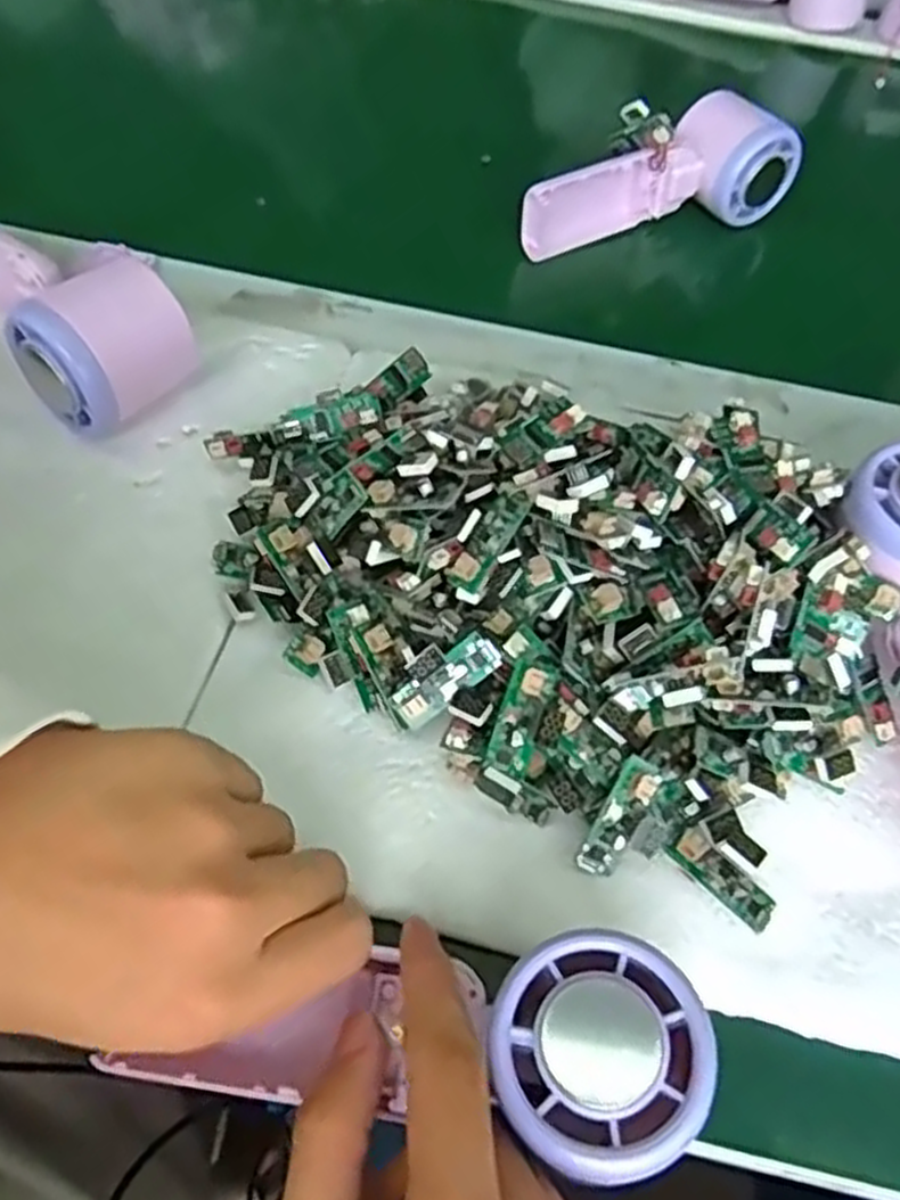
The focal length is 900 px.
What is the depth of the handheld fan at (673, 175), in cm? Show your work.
Opposite edges: (524, 194), (803, 145)
Physical size ≈ 15.8 cm
Size in pixels = √((803 - 524)² + (194 - 145)²) = 283 px
Depth = focal length · physical size / size in pixels = 900 · 15.8 / 283 = 50.2 cm
